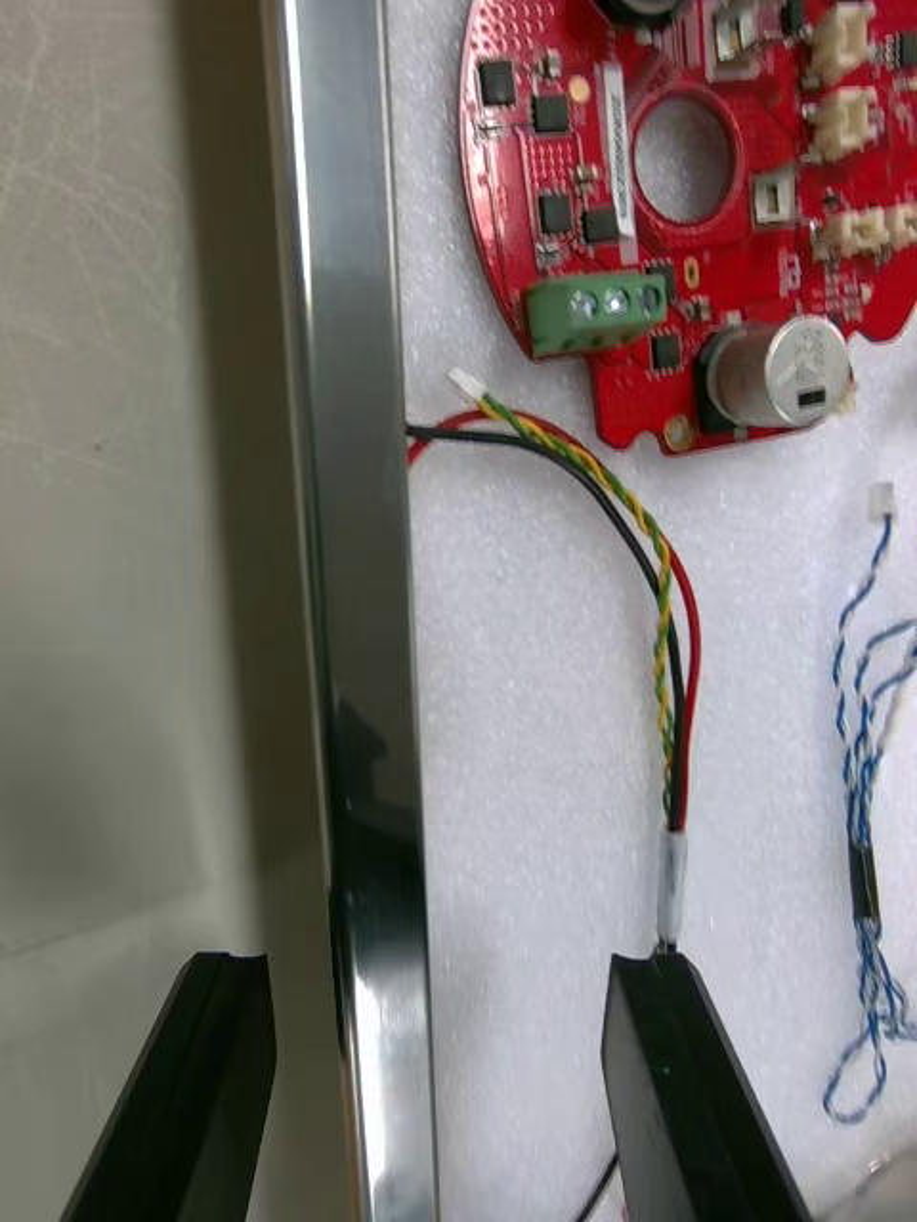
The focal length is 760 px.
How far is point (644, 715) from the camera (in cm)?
14.3
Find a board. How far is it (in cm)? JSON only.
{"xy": [669, 210], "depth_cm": 12.1}
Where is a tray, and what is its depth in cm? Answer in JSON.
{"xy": [356, 478], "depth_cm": 8.6}
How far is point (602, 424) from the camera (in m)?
0.124
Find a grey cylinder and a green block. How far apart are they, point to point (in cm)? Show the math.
Grey cylinder: at (774, 375), depth ~ 11.1 cm
Green block: at (600, 312), depth ~ 10.7 cm
Difference across the image ~ 2.8 cm
Depth difference = 11.1 - 10.7 = 0.4 cm
Straight-line distance = sqrt(difference across the image**2 + depth difference**2) = sqrt(2.8**2 + 0.4**2) = 2.8 cm
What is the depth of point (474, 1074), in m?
0.140
